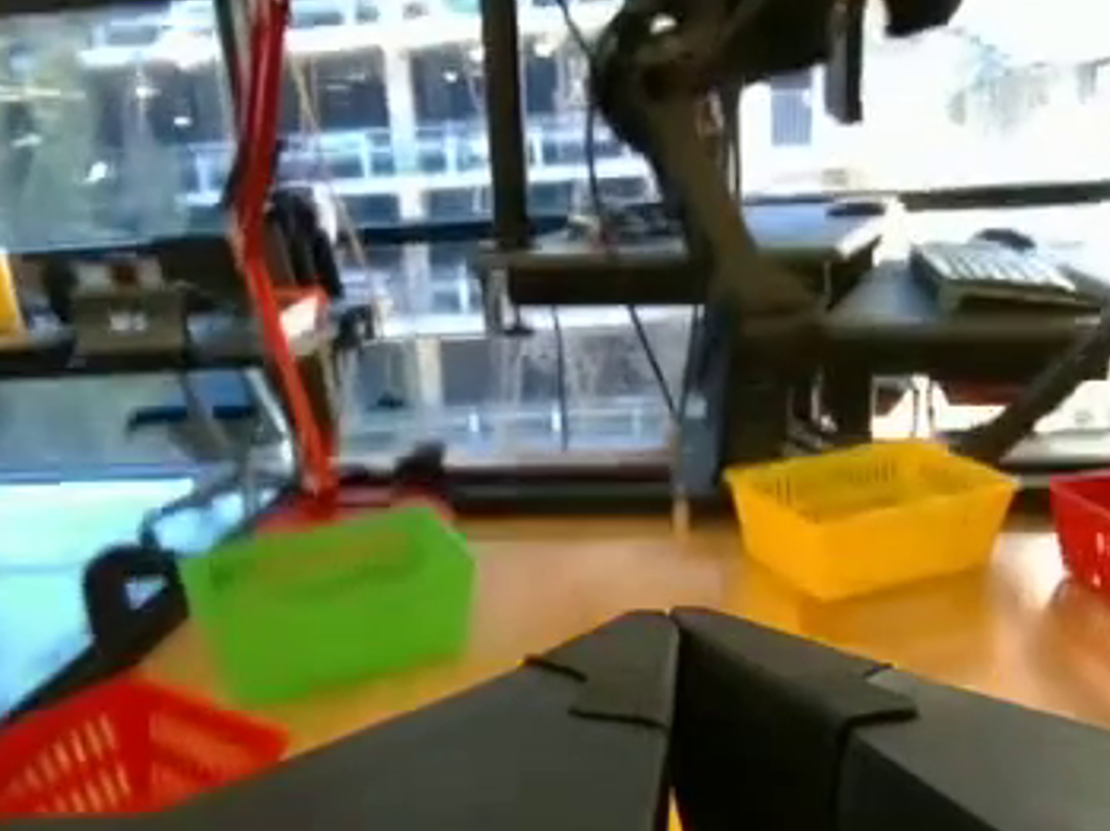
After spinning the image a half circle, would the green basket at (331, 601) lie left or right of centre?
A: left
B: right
B
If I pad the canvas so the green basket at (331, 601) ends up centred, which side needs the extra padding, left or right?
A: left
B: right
A
